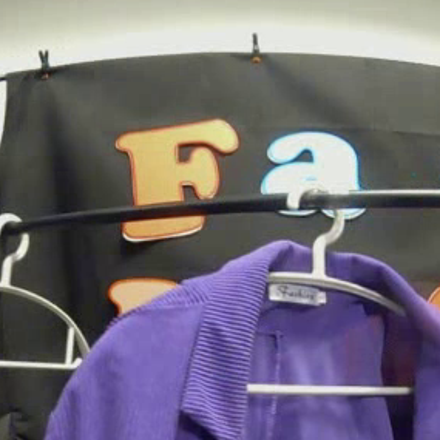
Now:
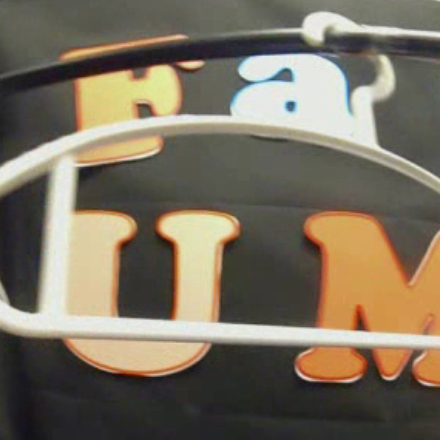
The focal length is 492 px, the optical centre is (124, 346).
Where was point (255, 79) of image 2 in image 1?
[281, 161]
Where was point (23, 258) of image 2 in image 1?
[90, 316]
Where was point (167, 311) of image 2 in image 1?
hidden
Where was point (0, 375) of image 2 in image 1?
hidden
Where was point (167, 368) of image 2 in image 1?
hidden
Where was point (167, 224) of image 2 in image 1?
hidden
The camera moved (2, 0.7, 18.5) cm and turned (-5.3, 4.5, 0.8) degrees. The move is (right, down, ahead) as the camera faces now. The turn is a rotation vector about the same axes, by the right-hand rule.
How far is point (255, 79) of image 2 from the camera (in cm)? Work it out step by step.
Same point in image 1: (281, 161)
Lens distortion: too large to triangulate
Depth ~ 77.5 cm
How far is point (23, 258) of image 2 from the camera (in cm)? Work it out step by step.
Same point in image 1: (90, 316)
Lens distortion: too large to triangulate
Depth ~ 84.7 cm
